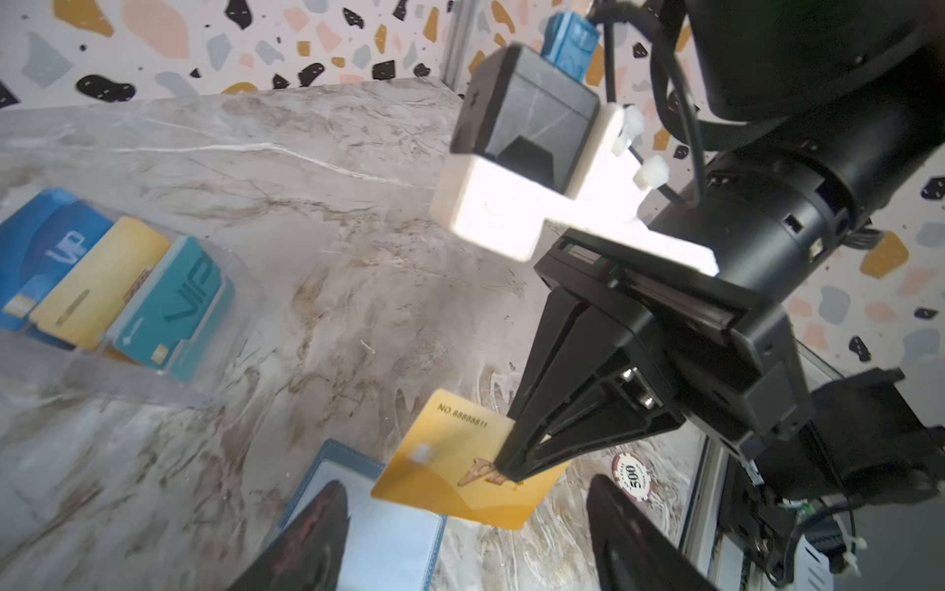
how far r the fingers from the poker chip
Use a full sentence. The poker chip is located 28.5 centimeters from the end effector's fingertips.
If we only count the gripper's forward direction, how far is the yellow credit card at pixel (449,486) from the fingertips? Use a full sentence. The fingertips would come level with the yellow credit card after a forward move of 3.7 centimeters.
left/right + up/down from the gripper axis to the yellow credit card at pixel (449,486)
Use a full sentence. The in-plane displacement from the gripper axis to the yellow credit card at pixel (449,486) amounts to 0.6 centimeters left and 4.3 centimeters down.
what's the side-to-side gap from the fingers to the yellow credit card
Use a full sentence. The TCP must translate sideways to align with the yellow credit card, by 0.6 centimeters left.
